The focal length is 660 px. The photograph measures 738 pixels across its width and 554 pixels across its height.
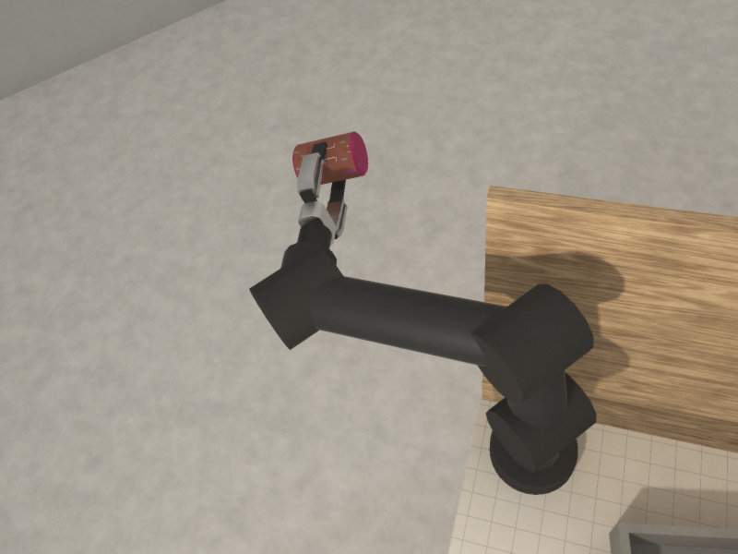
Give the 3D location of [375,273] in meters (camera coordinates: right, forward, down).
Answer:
(0.023, 2.202, -0.011)

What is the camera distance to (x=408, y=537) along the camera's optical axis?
5.726 ft

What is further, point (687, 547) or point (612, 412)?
point (612, 412)

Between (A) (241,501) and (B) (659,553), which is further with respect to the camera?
(A) (241,501)

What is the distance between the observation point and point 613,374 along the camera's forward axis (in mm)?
1094

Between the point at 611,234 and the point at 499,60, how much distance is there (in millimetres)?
2061

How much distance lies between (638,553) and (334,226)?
0.663 metres

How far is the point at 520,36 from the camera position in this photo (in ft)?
8.958

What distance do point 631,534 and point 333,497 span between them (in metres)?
1.043

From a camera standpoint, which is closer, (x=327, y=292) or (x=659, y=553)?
(x=327, y=292)

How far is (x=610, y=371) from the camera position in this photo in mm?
1089

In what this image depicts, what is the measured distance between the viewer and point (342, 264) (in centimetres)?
224.0

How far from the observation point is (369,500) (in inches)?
71.24

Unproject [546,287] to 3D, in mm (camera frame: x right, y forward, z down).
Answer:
(216, 806, 13)

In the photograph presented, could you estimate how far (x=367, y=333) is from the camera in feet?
2.850

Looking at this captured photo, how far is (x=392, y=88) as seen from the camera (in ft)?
8.753

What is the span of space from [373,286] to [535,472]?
40.7 centimetres
